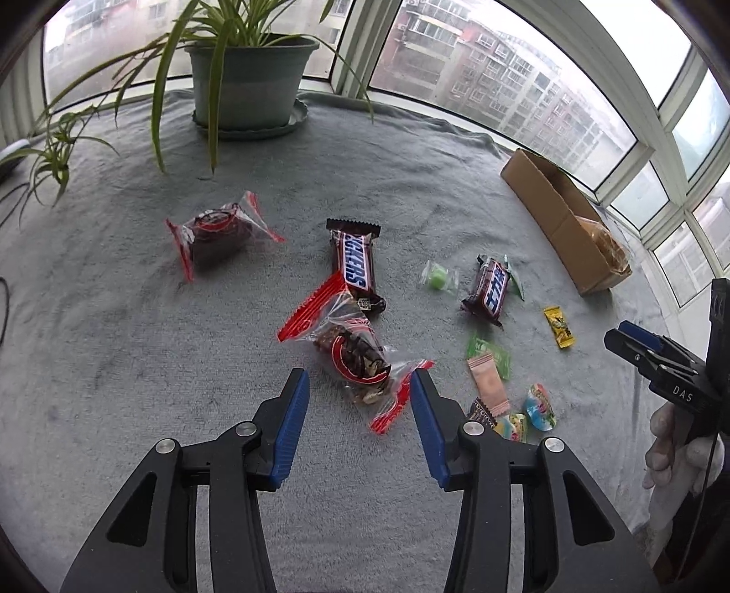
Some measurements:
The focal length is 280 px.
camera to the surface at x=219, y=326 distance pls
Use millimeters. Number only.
154

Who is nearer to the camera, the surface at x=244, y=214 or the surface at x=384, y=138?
surface at x=244, y=214

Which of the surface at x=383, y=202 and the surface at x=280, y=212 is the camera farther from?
surface at x=383, y=202

